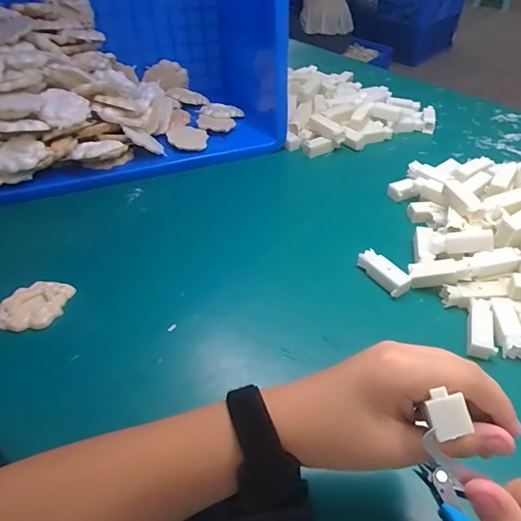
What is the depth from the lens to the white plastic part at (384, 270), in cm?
48.0
